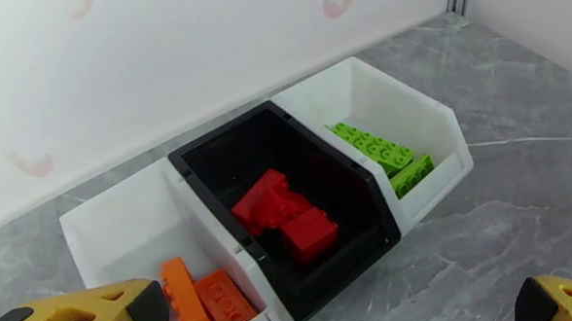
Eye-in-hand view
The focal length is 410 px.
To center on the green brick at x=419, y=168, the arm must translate right.
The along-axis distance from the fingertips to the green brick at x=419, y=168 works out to twenty-eight centimetres.
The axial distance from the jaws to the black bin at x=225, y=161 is twenty-six centimetres.
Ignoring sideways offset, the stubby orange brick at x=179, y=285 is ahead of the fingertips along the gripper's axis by thirteen centimetres.
